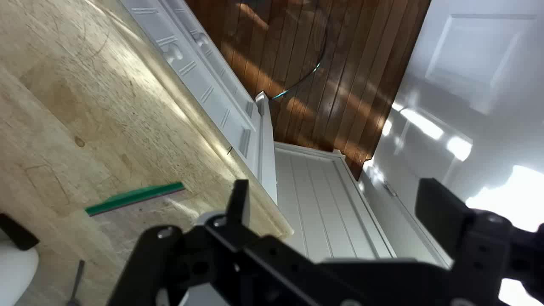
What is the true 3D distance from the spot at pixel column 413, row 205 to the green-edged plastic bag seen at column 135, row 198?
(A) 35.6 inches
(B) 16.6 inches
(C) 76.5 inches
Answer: (A)
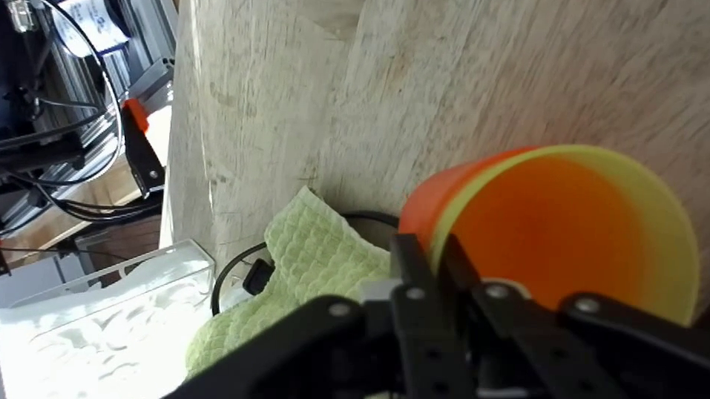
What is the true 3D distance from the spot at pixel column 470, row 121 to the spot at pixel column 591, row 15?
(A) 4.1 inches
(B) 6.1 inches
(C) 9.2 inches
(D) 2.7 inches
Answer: (D)
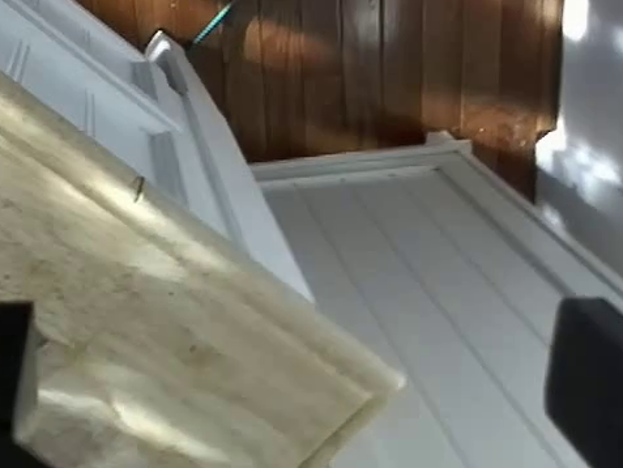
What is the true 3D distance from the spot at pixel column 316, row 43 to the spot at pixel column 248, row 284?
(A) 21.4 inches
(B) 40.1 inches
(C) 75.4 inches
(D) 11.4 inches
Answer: (B)
